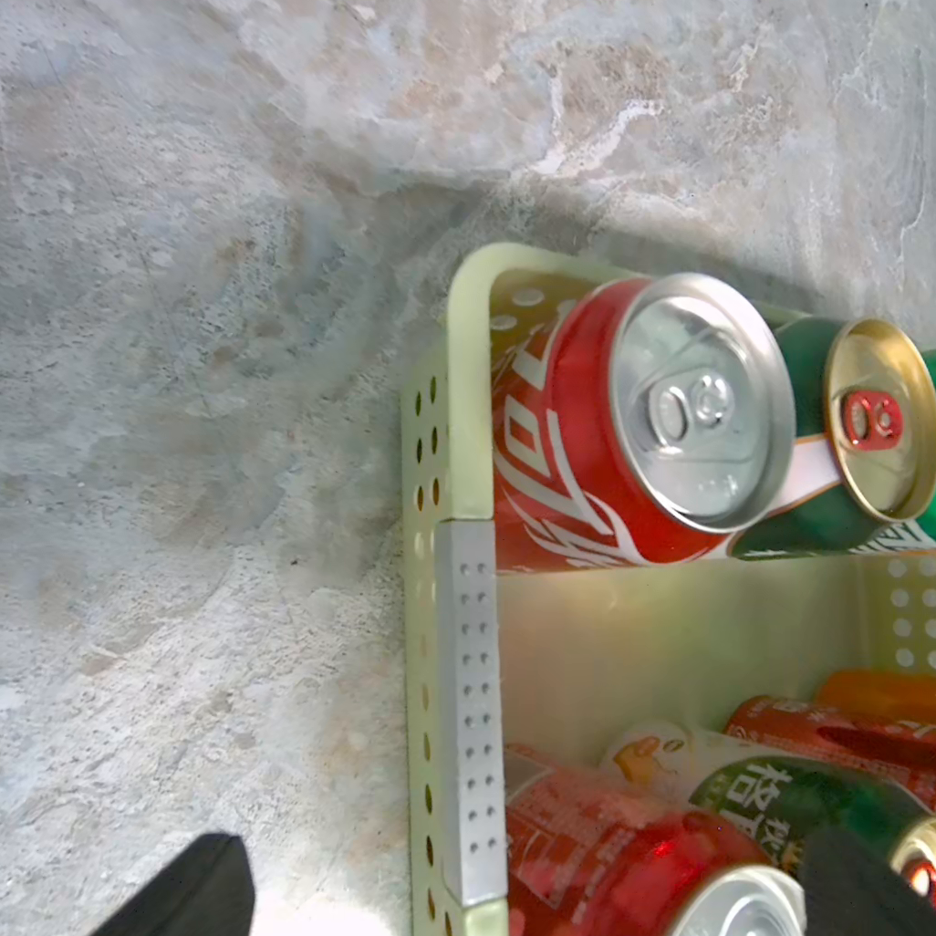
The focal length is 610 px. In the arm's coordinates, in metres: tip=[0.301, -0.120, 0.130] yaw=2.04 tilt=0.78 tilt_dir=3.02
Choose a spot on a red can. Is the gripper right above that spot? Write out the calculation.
Red can: pixel (641, 396)
Going straight down, the gripper lands at: (342, 734)
Offset right in the image ≈ 0.032 m
Offset up in the image ≈ 0.078 m
Image right, in the arm's axes = (cos(yaw), sin(yaw)) = (cos(2.04), sin(2.04)) = (-0.452, 0.892)
Image up, in the arm's axes = (-sin(yaw), cos(yaw)) = (-0.892, -0.452)
Move = offset right · image right + offset up · image up = 0.032 · (-0.452, 0.892) + 0.078 · (-0.892, -0.452) = (-0.084, -0.007) m
New position = tip + move = (0.301, -0.120) + (-0.084, -0.007) = (0.217, -0.127) m
Distance to move = √((-0.084)² + (-0.007)²) = 0.084 m
Lined up (within 0.02 m)? 0.084 ≥ 0.02, so no
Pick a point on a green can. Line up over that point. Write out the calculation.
Green can: pixel (775, 791)
Going straight down, the gripper lands at: (342, 734)
Offset right in the image ≈ 0.102 m
Offset up in the image ≈ -0.011 m
Image right, in the arm's axes = (cos(yaw), sin(yaw)) = (cos(2.04), sin(2.04)) = (-0.452, 0.892)
Image up, in the arm's axes = (-sin(yaw), cos(yaw)) = (-0.892, -0.452)
Move = offset right · image right + offset up · image up = 0.102 · (-0.452, 0.892) + (-0.011) · (-0.892, -0.452) = (-0.036, 0.096) m
New position = tip + move = (0.301, -0.120) + (-0.036, 0.096) = (0.265, -0.024) m
Distance to move = √((-0.036)² + 0.096²) = 0.103 m
Lined up to begin with (within 0.02 m)? 0.103 ≥ 0.02, so no
